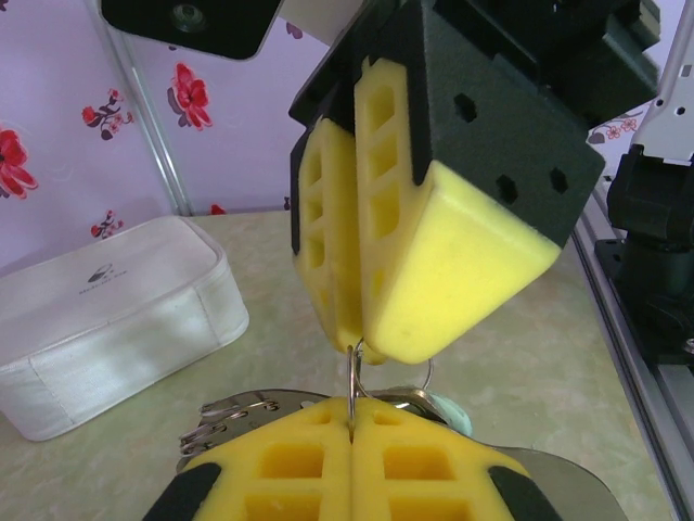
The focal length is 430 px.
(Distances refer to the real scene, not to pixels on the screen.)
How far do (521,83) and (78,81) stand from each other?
0.81 meters

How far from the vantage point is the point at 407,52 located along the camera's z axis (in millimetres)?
84

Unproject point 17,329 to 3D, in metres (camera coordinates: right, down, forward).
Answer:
(-0.326, 0.069, 0.418)

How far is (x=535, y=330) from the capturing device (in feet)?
1.38

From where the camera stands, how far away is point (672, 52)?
0.33 metres

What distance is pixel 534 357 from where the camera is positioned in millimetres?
390

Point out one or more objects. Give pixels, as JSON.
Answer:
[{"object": "keyring", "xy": [352, 378]}]

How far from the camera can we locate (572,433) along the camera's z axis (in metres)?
0.32

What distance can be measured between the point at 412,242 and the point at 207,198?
0.89m

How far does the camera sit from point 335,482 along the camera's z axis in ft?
0.20

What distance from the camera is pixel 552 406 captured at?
0.34 metres

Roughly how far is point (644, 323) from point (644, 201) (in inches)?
4.61

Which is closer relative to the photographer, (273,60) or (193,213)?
(273,60)

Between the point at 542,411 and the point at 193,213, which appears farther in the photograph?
the point at 193,213

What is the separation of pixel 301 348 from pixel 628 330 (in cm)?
32.1

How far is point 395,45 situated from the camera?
0.291 feet

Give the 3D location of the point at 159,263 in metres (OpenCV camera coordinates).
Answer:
(-0.215, 0.004, 0.489)
